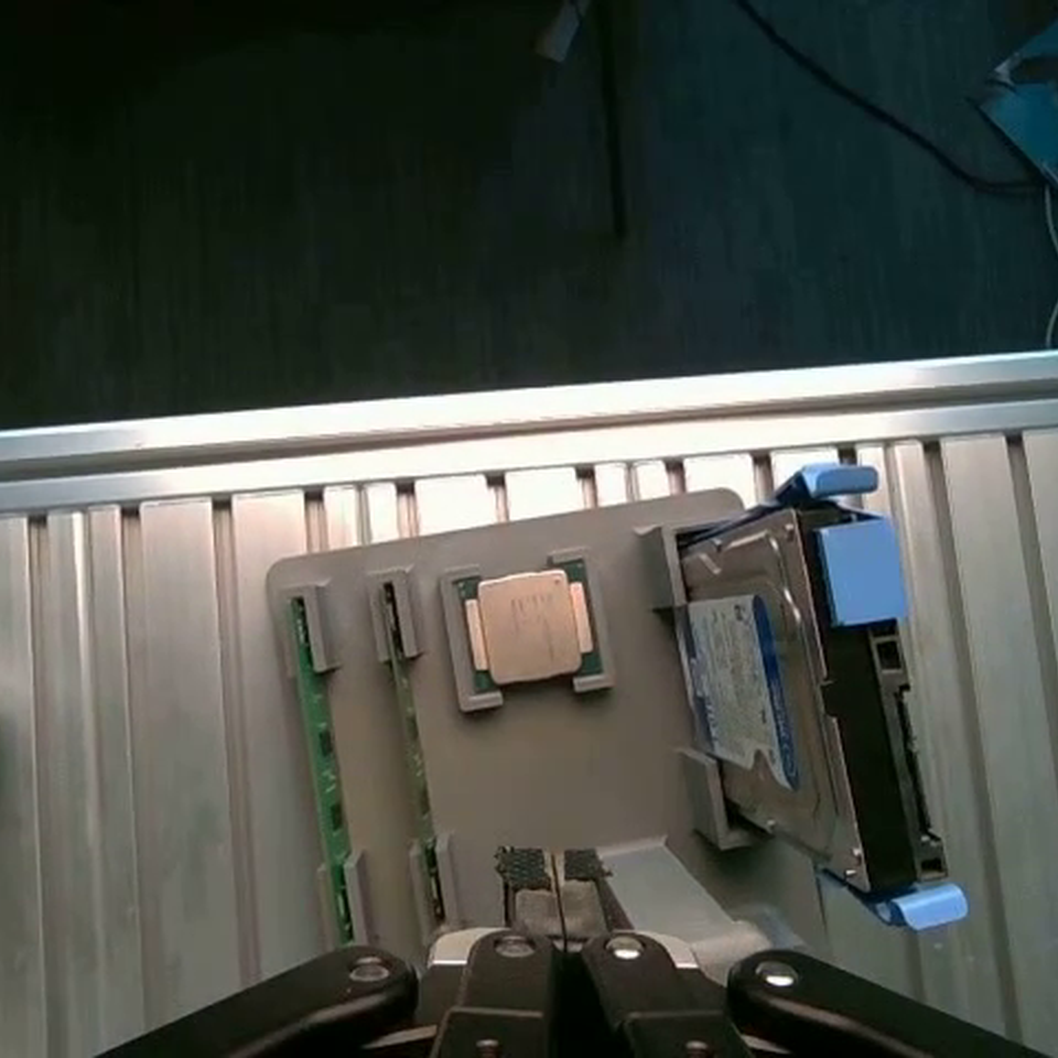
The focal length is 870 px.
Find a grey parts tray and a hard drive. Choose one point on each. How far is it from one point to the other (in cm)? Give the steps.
Grey parts tray: pixel (567, 765), depth ~ 36.4 cm
Hard drive: pixel (787, 622), depth ~ 24.2 cm
Difference across the image ~ 8.9 cm
Depth difference = 36.4 - 24.2 = 12.2 cm
Total distance = sqrt(difference across the image**2 + depth difference**2) = sqrt(8.9**2 + 12.2**2) = 15.1 cm
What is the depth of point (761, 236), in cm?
131.9
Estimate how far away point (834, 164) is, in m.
1.346
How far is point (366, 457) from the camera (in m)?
0.385
